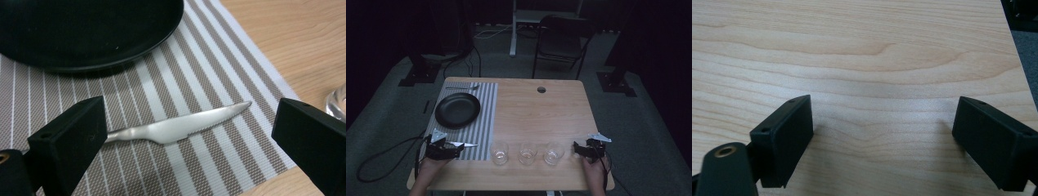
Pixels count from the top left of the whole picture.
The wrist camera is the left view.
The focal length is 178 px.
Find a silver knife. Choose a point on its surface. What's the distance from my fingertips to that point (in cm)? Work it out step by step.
Where the fingertips would meet: at (187, 109), depth ≈ 11.4 cm
Silver knife: at (180, 127), depth ≈ 15.5 cm
Ahead = object depth − fingertip depth = 15.5 − 11.4 = 4.1 cm
Right of the fingertips ≈ -0.4 cm
Down from the fingertips ≈ 1.8 cm
Straight-line distance = √(ahead² + right² + down²) = √(4.1² + (-0.4)² + 1.8²) = 4.5 cm
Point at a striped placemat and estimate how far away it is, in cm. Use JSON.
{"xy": [212, 73], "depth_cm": 19.2}
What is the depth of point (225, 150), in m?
0.15
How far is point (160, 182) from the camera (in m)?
0.14
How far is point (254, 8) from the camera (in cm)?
26.3
